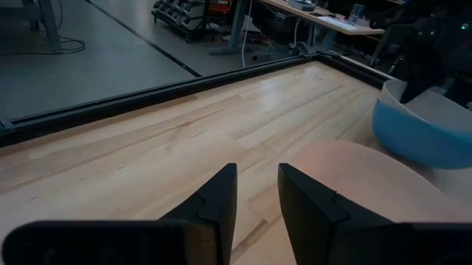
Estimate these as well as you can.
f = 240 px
Estimate the distance between the fingertips and the blue bowl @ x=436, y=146. No need to be exact.
=> approx 315 mm
